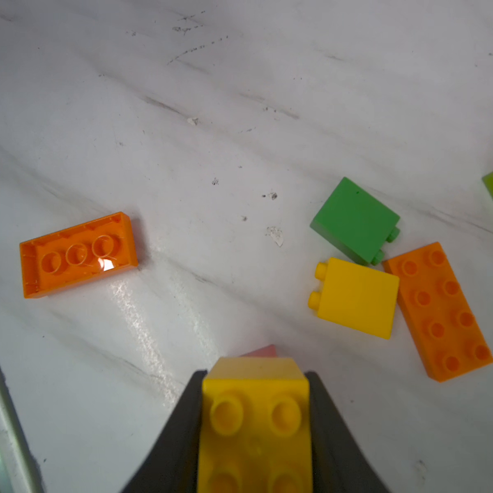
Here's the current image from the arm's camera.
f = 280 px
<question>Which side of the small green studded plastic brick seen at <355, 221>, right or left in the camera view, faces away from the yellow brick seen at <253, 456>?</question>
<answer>Right</answer>
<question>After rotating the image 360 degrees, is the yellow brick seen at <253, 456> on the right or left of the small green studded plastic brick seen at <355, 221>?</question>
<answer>Left</answer>
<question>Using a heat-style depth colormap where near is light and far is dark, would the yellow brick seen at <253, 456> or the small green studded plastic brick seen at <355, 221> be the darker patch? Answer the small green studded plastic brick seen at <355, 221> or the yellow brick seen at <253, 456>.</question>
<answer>The small green studded plastic brick</answer>
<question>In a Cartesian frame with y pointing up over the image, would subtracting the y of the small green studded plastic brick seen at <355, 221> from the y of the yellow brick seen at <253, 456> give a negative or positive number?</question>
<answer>Negative</answer>
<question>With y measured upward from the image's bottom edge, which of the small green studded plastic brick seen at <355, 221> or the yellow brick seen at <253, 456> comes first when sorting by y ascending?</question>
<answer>The yellow brick</answer>
